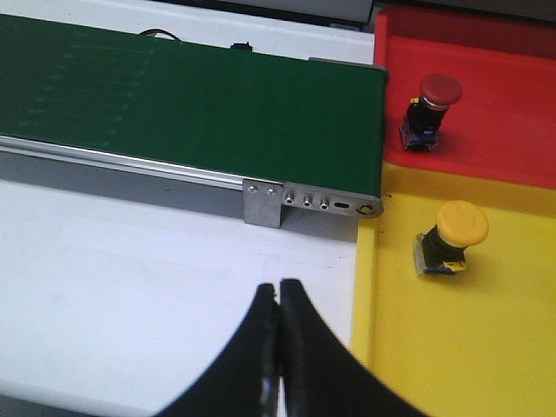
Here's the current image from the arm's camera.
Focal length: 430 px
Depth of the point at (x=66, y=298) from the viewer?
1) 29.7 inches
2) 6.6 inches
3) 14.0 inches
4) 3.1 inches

3

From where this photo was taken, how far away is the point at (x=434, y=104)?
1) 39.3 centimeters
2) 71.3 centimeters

1

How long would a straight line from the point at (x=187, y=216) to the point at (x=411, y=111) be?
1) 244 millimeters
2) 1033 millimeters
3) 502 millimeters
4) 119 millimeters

1

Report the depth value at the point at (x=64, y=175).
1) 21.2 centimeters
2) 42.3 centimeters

2

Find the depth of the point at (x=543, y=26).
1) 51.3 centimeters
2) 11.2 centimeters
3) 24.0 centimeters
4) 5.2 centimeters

1

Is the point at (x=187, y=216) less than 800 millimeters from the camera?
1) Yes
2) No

1

